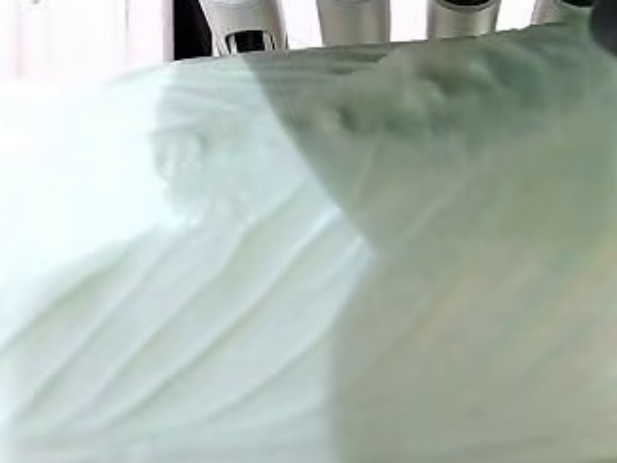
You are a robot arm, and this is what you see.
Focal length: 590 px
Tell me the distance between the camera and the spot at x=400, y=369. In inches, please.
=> 4 in.
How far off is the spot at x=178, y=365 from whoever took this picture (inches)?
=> 4 in.
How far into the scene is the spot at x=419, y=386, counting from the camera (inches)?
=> 4 in.
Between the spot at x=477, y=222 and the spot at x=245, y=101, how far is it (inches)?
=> 2 in.
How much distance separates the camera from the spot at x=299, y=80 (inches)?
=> 4 in.
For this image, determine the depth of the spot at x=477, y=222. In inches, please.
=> 4 in.
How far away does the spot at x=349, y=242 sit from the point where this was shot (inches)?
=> 4 in.
